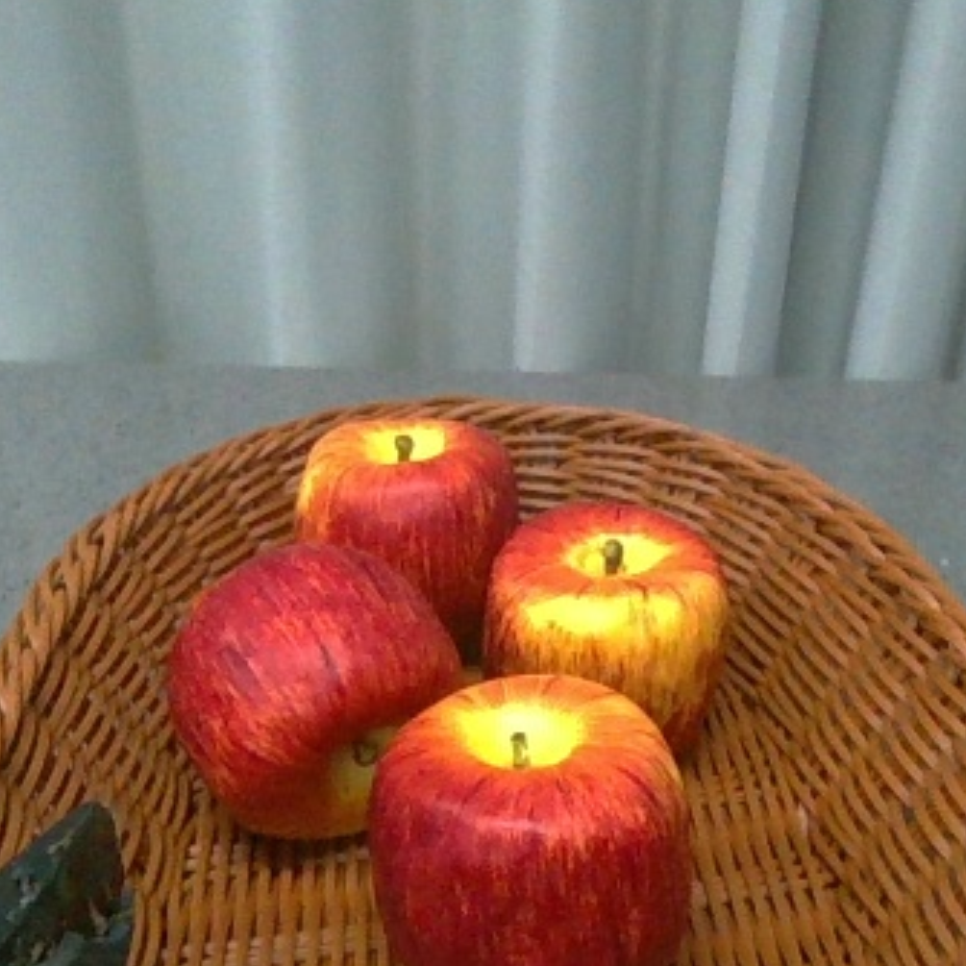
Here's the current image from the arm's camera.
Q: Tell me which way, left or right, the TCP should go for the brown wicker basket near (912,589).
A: right
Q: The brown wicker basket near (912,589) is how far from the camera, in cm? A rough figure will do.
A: 30 cm
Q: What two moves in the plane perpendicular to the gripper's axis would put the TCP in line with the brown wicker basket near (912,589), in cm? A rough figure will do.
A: right: 11 cm; down: 8 cm
